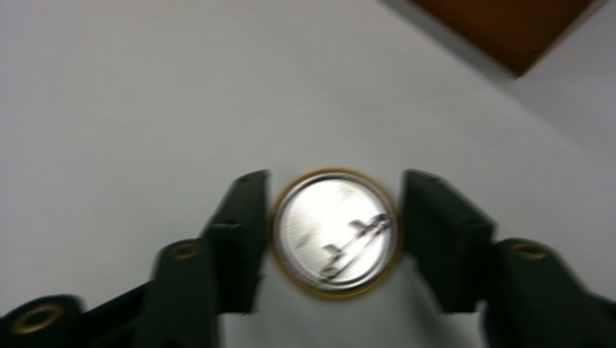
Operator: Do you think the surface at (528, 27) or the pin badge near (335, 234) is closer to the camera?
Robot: the pin badge near (335, 234)
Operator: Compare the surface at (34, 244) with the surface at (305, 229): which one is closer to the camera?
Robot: The surface at (305, 229) is closer.
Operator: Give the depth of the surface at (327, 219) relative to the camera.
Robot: The camera is 9.2 cm from the surface at (327, 219).
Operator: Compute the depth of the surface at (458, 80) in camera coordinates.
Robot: It's about 13.3 cm away.
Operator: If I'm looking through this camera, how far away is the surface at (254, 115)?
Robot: The camera is 12.9 cm from the surface at (254, 115).
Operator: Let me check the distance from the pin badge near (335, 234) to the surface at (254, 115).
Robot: About 6.4 cm, straight-line.
